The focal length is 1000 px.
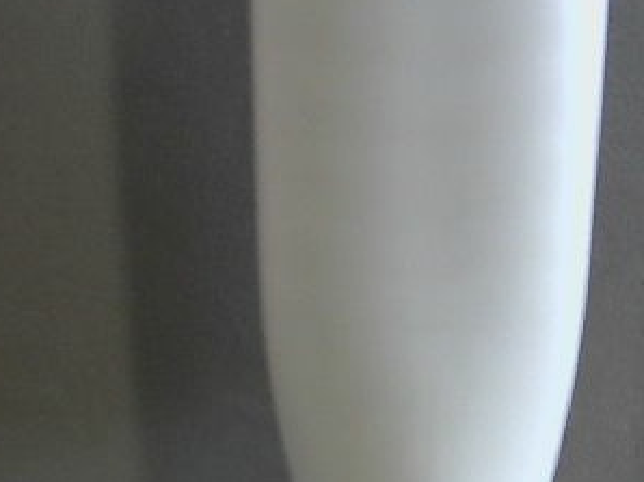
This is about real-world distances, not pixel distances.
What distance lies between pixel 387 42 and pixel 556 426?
51mm

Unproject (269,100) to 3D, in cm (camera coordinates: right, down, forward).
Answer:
(-0.7, -1.8, 12.5)

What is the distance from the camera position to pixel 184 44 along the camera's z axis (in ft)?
0.600

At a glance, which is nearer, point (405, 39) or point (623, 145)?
point (405, 39)

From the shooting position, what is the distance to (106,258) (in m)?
0.187

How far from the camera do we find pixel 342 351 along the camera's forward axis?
11.9 cm

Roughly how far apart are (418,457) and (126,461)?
0.090 metres

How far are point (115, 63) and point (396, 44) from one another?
8.1 cm

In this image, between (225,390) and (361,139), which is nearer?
(361,139)

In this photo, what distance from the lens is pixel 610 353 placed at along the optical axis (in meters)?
0.190

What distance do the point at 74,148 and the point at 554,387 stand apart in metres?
0.103

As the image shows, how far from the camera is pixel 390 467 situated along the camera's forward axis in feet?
0.384

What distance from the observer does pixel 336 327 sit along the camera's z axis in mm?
119

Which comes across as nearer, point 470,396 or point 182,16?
point 470,396

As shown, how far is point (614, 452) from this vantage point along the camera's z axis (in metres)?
0.192

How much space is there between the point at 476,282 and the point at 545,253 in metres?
0.010

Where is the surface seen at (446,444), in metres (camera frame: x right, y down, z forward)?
(0.014, 0.024, 0.116)

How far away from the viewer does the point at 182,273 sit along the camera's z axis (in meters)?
0.187

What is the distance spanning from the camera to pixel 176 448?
19.1cm

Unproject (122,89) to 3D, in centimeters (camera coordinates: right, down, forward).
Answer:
(-3.7, -2.8, 18.4)

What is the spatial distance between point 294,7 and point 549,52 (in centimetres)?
3.1
